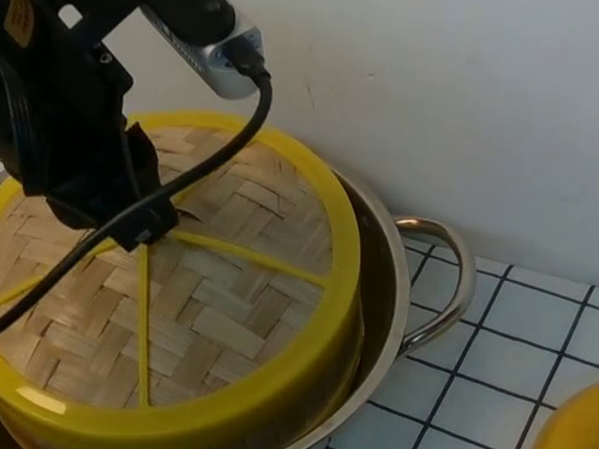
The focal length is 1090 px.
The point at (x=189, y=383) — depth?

50.9 cm

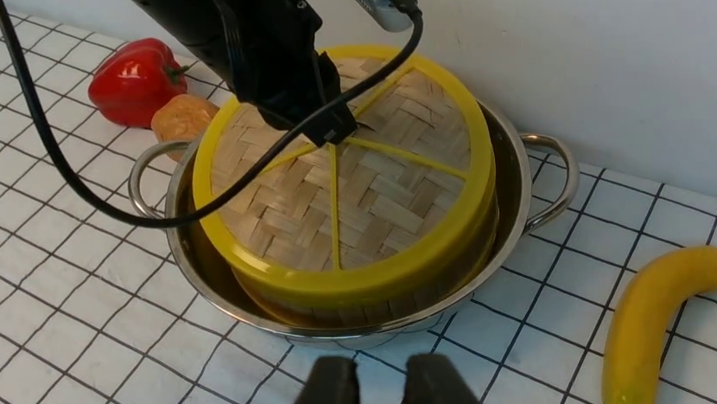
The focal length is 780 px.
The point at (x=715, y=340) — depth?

54.1 cm

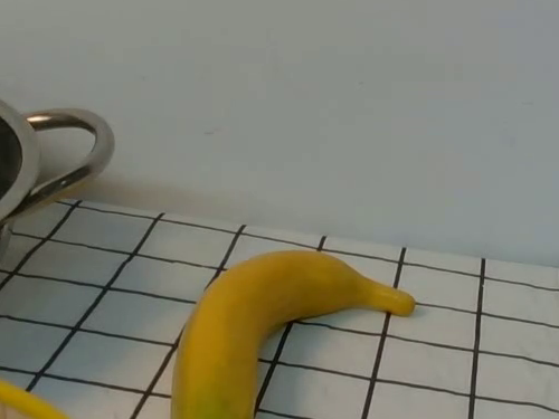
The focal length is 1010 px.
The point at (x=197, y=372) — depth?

40.7 cm

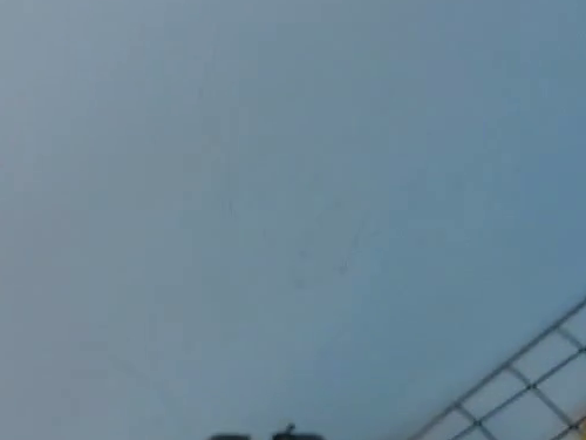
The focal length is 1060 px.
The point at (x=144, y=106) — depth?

37.8 cm

